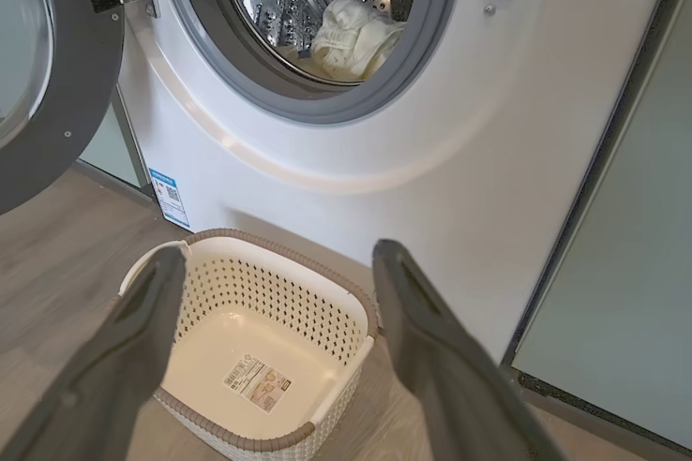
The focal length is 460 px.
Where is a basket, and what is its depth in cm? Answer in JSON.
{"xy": [276, 333], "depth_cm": 67.5}
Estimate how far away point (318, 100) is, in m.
0.498
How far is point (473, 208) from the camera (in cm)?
43.4
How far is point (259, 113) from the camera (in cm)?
56.6
